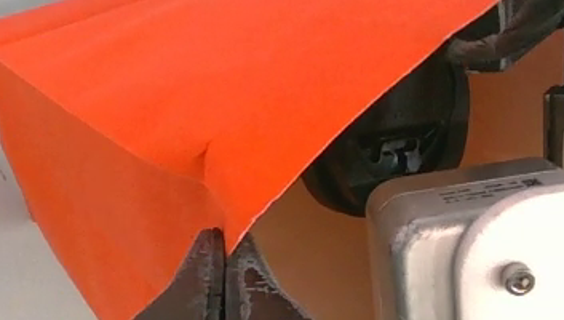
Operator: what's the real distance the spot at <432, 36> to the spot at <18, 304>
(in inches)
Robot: Approximately 11 in.
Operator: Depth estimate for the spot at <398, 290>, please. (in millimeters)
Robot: Approximately 130 mm.
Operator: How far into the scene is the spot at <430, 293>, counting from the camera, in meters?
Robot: Approximately 0.13 m.
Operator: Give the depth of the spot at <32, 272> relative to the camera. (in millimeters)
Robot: Approximately 360 mm.
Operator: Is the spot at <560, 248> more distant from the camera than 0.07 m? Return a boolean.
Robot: True
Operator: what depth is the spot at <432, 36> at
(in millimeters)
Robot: Approximately 158 mm.
